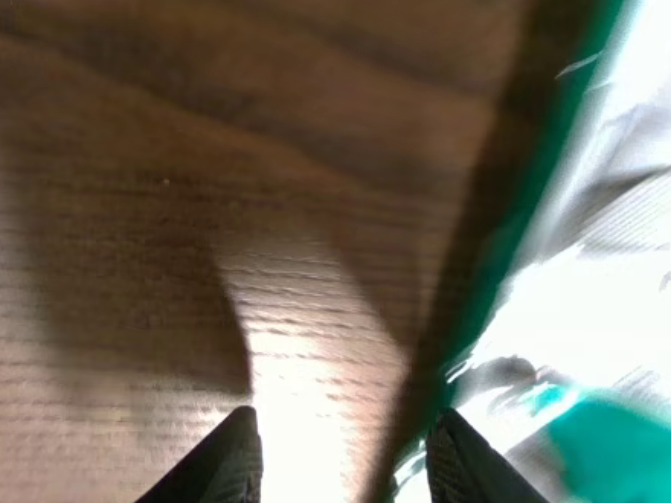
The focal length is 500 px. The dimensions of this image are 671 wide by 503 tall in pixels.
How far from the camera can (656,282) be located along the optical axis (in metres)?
0.112

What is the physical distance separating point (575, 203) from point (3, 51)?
10.4cm

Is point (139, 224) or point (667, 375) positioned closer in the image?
point (139, 224)

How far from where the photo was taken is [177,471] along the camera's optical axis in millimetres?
68

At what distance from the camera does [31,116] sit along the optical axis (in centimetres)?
7.6

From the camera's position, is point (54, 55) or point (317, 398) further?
point (317, 398)

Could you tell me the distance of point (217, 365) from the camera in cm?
9.8

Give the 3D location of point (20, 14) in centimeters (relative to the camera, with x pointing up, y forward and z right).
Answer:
(3.4, 7.2, -4.5)

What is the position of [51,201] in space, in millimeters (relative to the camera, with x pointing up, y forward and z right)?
(8, 81, -46)

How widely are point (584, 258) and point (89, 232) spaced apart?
98 millimetres

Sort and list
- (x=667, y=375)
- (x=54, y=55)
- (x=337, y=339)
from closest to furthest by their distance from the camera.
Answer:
1. (x=54, y=55)
2. (x=337, y=339)
3. (x=667, y=375)

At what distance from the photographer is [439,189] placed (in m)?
0.095

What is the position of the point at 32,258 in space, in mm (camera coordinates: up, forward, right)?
(-1, 84, -51)

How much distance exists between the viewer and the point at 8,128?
7.6cm

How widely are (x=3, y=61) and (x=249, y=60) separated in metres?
0.036

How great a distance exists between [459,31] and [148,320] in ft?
0.249

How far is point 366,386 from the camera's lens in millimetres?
107

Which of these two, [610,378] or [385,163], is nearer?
[385,163]

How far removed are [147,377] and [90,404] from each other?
0.012 m

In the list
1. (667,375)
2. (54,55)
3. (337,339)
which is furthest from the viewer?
(667,375)

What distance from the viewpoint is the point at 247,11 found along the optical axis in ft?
0.254

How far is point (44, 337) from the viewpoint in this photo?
89mm

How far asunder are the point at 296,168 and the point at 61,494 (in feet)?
0.269
